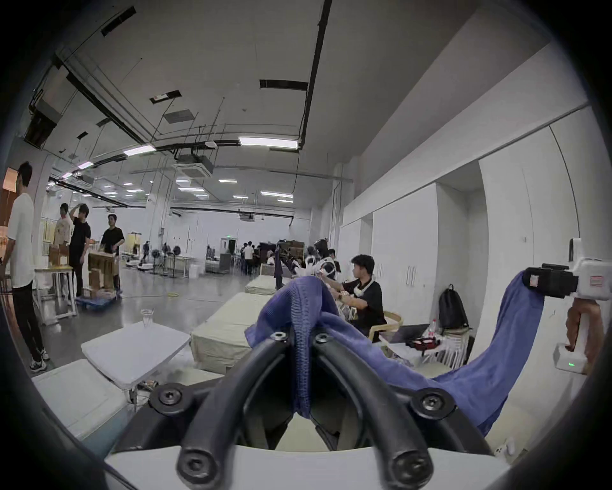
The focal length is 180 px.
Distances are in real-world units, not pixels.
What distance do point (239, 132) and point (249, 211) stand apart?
362.1 centimetres

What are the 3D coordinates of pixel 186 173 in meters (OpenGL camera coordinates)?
(-3.404, 2.066, -4.169)

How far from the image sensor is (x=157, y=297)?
3077 millimetres

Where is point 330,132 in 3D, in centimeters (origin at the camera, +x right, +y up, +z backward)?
(78.5, 367.1, -508.7)

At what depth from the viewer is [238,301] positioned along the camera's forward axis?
255.9 cm

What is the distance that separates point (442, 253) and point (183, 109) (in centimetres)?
708.0

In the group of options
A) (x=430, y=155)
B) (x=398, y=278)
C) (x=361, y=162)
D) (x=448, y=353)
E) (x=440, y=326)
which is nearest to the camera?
(x=448, y=353)

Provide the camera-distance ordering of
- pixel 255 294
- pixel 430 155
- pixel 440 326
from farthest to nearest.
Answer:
pixel 255 294, pixel 430 155, pixel 440 326

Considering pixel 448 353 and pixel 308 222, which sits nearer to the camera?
pixel 448 353

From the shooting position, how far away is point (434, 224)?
179.9 centimetres

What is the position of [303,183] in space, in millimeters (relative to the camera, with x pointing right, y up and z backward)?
(-104, 2685, -7465)

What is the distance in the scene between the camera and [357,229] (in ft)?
14.347

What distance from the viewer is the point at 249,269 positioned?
7504 mm

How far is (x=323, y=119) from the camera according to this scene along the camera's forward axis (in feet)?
14.831

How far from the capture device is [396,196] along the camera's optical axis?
106.27 inches

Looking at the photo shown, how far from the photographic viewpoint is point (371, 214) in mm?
3773

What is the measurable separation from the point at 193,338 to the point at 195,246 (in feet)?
20.184

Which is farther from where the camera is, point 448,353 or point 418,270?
point 418,270

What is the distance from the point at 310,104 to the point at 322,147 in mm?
3883

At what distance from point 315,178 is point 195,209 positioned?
17.877ft

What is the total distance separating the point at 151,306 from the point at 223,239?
16.668ft

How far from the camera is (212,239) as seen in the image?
713.8 cm

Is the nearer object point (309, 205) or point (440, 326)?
point (440, 326)
